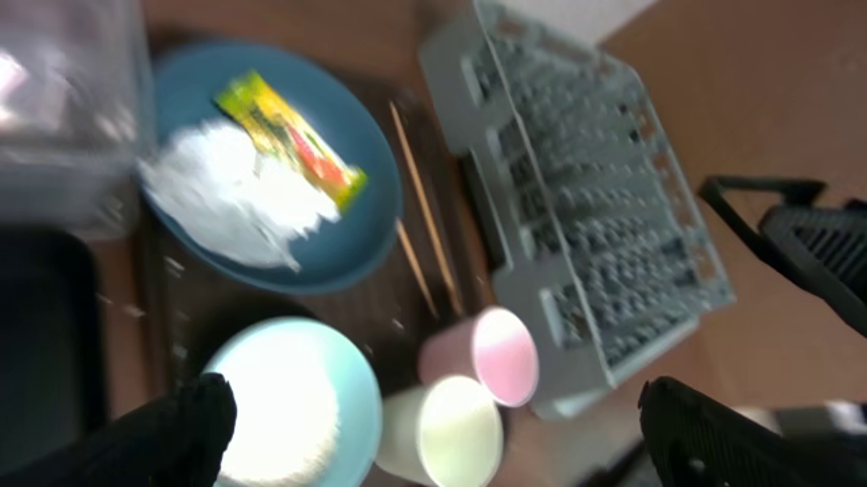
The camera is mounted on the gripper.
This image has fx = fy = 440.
the blue plate @ (342, 252) horizontal offset from tool tip (meters; use signs: + is left)	0.08
the blue plate @ (342, 252) depth (meters)	0.37
